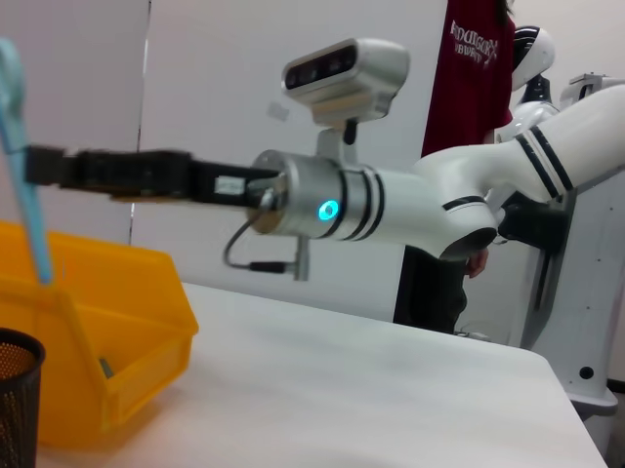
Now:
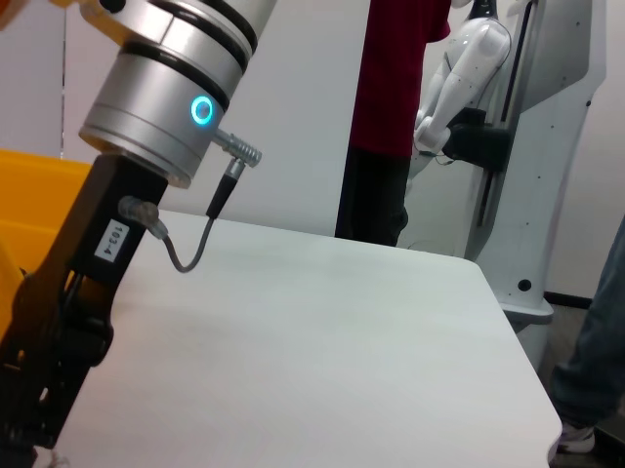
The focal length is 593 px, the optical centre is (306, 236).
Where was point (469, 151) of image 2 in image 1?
[524, 232]
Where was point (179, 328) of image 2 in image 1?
[241, 419]
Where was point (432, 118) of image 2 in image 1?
[485, 199]
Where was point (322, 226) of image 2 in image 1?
[381, 310]
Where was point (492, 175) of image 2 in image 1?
[549, 256]
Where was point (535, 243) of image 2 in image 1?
[597, 328]
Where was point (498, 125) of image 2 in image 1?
[554, 206]
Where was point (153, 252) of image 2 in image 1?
[214, 335]
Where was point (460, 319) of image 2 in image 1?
[531, 419]
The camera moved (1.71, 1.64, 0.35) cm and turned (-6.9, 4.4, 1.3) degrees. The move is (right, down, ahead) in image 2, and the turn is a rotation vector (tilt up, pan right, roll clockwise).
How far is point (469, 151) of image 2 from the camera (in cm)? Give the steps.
Same point in image 1: (524, 232)
Lens distortion: small
Without the rotation = (524, 232) rotated by (6.9, -4.4, -1.3) degrees = (474, 157)
Parallax in y = 157 - 151 = 6 px, too small to triangulate
Depth ≈ 197.5 cm
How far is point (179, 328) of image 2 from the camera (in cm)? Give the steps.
Same point in image 1: (241, 419)
Lens distortion: small
Without the rotation = (241, 419) rotated by (6.9, -4.4, -1.3) degrees = (200, 347)
Parallax in x = 200 - 179 = 21 px
Pixels from centre = 200 - 306 = -106 px
Depth = (focal length · move right - pixels from centre · move ahead) / parallax = (593 · 1.71 - (-106) · 0.35) / 21 = (1014.03 - (-37.1)) / 21 = 1051.13 / 21 = 50.1 cm
